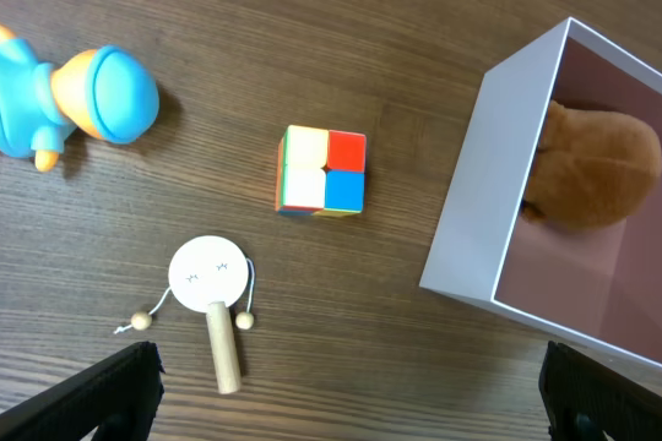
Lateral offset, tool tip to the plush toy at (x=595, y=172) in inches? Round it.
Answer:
7 right
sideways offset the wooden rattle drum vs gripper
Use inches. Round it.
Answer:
4 left
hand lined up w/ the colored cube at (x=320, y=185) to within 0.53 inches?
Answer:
No
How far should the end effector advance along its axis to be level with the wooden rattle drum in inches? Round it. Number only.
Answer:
6
